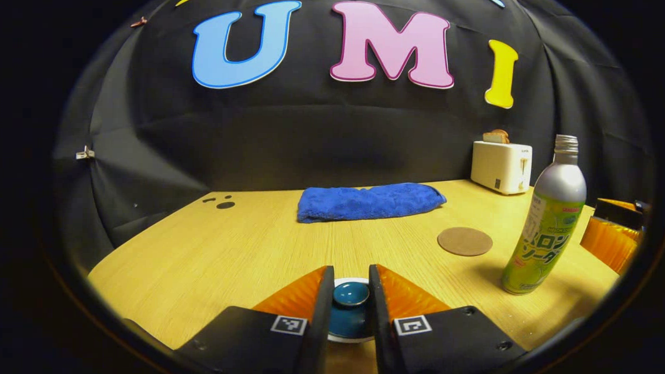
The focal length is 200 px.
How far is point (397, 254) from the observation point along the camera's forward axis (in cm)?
26.3

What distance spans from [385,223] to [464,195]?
11.26 inches

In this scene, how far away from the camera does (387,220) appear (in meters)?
0.390

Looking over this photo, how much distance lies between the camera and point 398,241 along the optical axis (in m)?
0.301

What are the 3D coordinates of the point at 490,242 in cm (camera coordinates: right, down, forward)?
(24.3, 10.4, 23.0)

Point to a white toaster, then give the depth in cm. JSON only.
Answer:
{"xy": [501, 167], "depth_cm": 41.3}

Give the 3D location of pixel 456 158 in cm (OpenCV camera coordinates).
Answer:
(41.2, -10.6, 57.0)

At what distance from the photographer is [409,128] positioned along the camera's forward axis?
0.522m

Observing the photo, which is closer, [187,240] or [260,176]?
[187,240]

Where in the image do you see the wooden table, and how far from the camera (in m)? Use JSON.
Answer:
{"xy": [234, 248], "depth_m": 0.297}

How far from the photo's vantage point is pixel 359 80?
17.70 inches

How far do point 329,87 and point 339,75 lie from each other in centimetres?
4.5

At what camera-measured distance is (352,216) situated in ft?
1.327

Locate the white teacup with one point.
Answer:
(345, 340)

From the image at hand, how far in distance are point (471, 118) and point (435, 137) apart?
6.28 inches

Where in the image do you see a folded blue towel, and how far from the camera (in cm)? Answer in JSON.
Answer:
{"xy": [370, 201], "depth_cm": 44.9}

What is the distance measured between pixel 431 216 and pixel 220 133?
0.597 meters

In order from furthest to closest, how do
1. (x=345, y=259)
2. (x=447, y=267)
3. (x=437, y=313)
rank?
(x=345, y=259) → (x=447, y=267) → (x=437, y=313)

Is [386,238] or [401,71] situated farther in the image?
[401,71]

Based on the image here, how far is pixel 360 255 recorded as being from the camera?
10.85 inches

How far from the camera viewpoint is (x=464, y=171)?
594 mm

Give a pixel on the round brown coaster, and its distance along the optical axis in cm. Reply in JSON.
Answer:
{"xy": [465, 241], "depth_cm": 25.5}
